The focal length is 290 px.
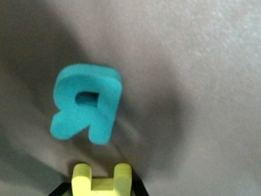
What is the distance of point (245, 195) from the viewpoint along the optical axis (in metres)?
0.16

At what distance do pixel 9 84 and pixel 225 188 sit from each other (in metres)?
0.12

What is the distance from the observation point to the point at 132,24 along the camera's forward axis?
102mm

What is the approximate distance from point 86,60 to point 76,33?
1.2cm

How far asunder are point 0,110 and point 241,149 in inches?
4.48

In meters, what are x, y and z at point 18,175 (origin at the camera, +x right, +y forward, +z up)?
(-0.058, 0.145, -0.040)

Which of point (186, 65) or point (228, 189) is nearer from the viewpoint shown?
point (186, 65)

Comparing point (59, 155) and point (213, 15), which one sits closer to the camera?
point (213, 15)

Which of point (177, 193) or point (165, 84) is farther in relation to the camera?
point (177, 193)

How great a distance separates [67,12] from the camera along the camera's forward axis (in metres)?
0.10

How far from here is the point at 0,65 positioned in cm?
10.8

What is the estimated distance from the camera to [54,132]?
0.393 feet

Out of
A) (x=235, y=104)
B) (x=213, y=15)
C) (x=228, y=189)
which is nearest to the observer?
(x=213, y=15)

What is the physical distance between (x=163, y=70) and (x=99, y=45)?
0.089 feet

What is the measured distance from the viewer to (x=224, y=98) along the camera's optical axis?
4.84 inches

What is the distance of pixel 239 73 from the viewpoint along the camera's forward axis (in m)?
0.12

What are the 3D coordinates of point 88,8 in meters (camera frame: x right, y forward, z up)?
(-0.014, 0.098, 0.031)

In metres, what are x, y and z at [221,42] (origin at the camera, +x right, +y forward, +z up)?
(0.034, 0.108, 0.021)

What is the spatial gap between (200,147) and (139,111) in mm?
37

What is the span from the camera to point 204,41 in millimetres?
107

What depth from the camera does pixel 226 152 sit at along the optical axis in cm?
14.2

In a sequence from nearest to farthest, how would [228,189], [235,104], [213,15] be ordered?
[213,15] → [235,104] → [228,189]
